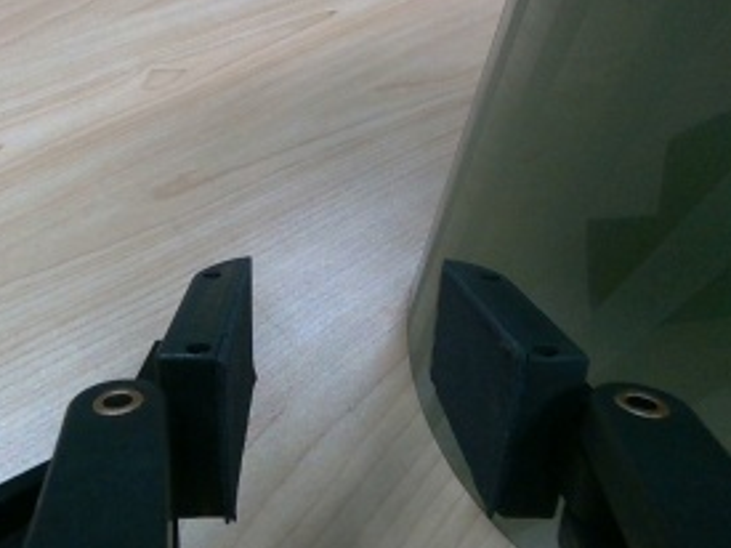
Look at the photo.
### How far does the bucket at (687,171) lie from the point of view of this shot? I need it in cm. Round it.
That's 10 centimeters.

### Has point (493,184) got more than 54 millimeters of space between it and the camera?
yes

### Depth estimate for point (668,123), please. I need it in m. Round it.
0.10 meters, roughly.

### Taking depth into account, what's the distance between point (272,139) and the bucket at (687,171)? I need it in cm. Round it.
approx 17 centimeters

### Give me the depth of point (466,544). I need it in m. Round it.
I'd say 0.16 meters.

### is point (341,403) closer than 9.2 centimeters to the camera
no

